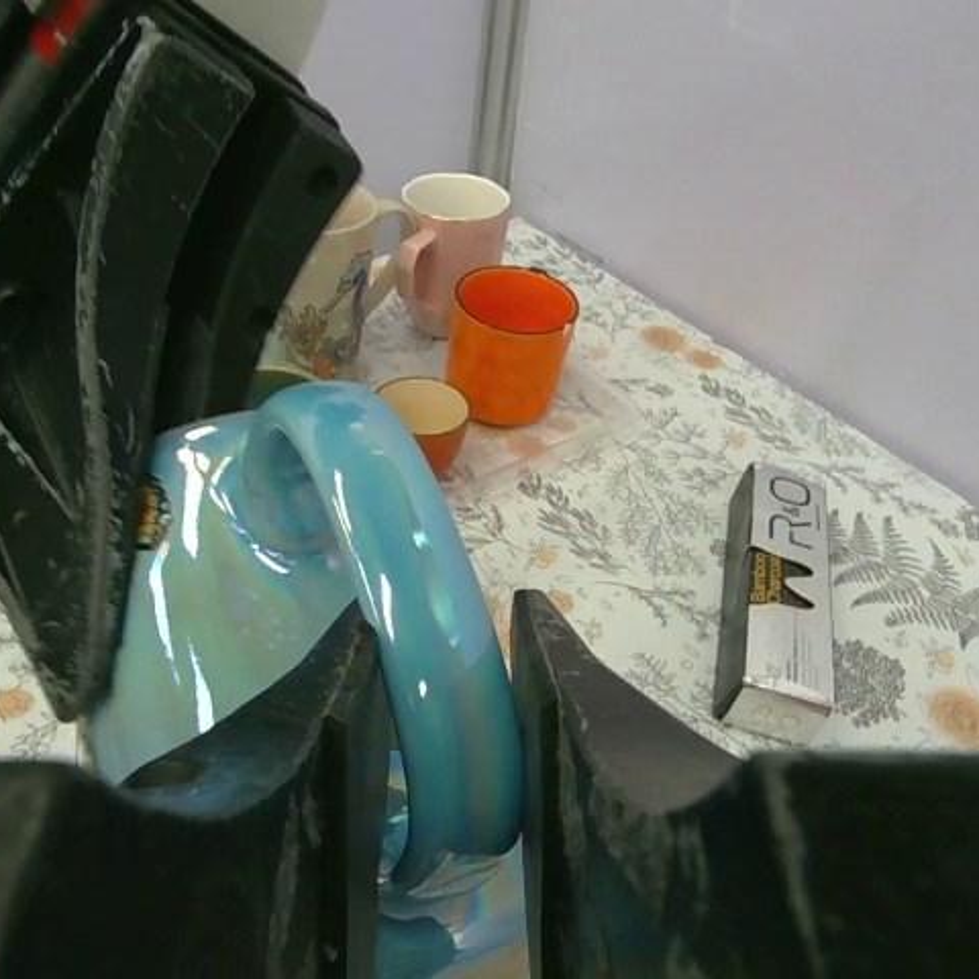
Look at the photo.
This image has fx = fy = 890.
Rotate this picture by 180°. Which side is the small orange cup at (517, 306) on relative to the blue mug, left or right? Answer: left
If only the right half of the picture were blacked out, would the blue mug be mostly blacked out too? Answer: no
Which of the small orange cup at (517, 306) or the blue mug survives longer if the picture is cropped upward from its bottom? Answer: the small orange cup
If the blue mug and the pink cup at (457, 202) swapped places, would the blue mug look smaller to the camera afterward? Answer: yes
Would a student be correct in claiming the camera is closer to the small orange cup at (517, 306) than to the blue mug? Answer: no
